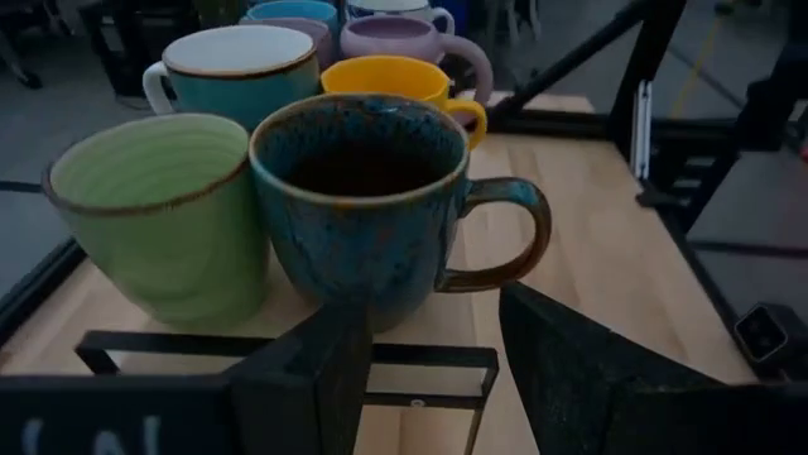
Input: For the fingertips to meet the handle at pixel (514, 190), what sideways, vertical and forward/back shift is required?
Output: 0.037 meters right, then 0.011 meters up, then 0.079 meters forward
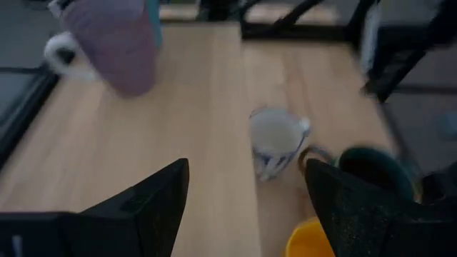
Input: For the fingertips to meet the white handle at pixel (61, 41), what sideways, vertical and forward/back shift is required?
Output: 0.186 meters left, then 0.061 meters up, then 0.157 meters forward
